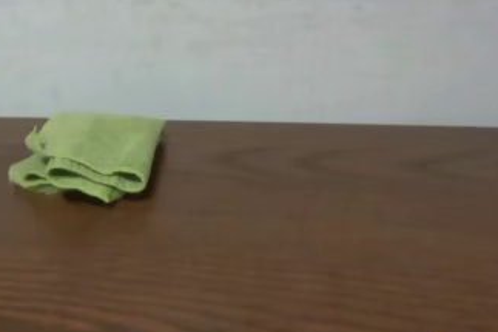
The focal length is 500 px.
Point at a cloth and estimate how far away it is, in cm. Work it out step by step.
Position in the image: (93, 149)
Edges: (26, 143), (151, 164)
Size in pixels = √((151 − 26)² + (164 − 143)²) = 127 px
Real size ≈ 11.9 cm
Distance from the camera = focal length × real size ÷ size in pixels = 500 × 11.9 ÷ 127 = 46.9 cm
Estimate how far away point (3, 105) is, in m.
0.690
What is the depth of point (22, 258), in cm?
40.3
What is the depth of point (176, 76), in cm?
63.7
